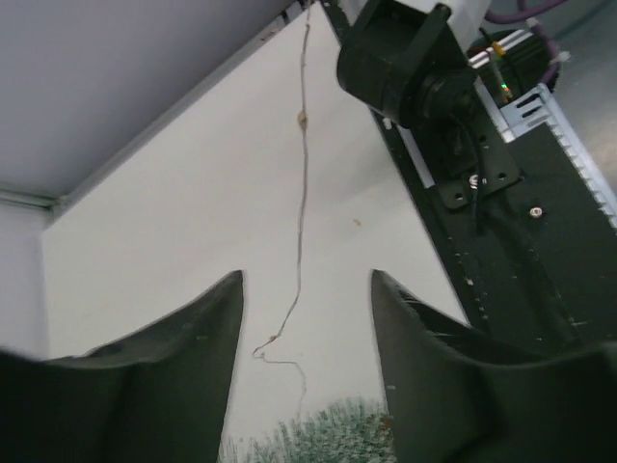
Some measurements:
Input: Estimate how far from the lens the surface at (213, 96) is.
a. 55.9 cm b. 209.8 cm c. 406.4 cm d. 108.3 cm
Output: a.
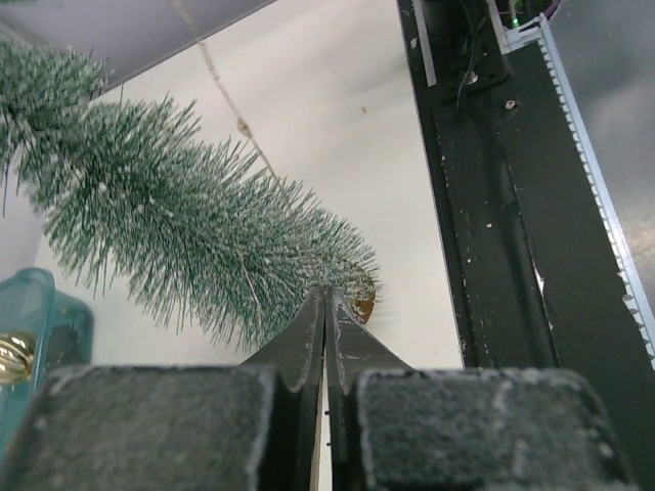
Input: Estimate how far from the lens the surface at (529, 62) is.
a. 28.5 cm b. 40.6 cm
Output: b.
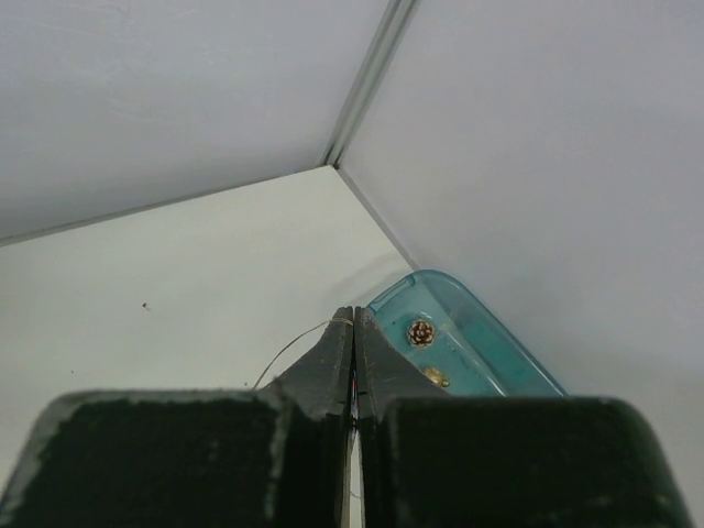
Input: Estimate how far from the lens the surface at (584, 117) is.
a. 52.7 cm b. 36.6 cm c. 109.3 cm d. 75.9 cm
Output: a.
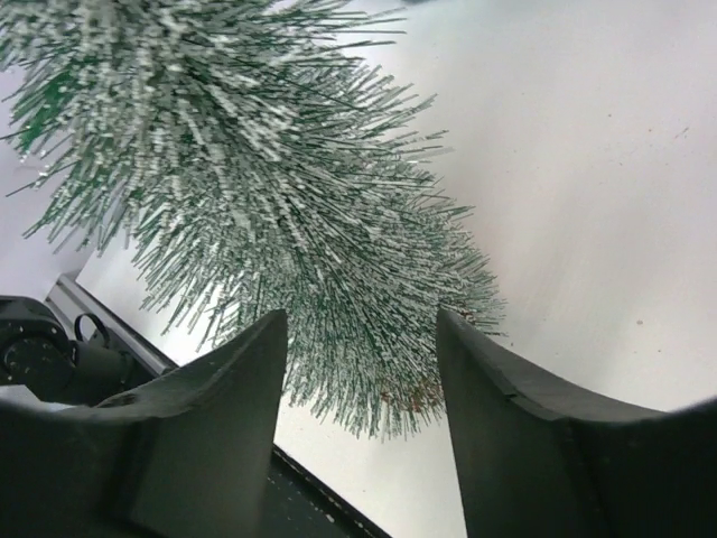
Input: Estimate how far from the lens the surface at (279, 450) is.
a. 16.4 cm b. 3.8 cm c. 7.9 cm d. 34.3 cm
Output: d.
